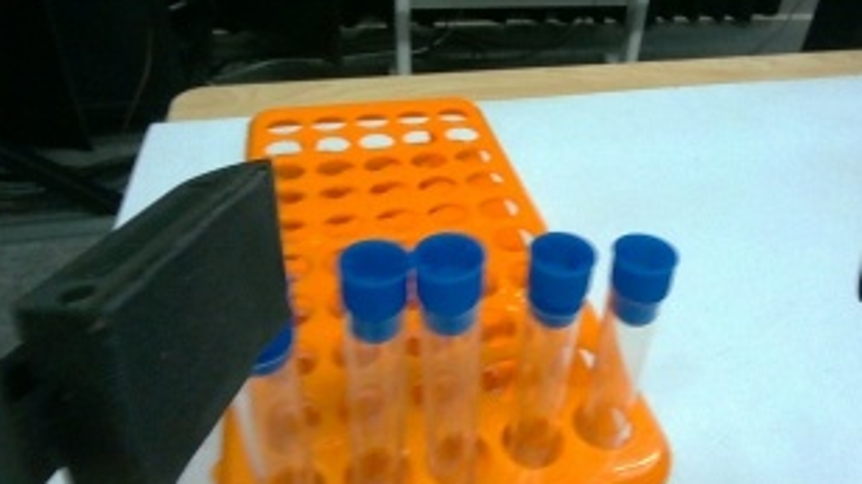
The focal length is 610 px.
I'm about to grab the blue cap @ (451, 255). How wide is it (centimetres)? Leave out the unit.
1.3
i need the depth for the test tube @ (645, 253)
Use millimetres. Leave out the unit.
155
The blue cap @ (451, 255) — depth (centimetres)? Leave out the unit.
13.5
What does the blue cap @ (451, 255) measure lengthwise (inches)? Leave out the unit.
0.9
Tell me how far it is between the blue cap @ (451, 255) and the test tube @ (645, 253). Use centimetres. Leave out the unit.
5.1
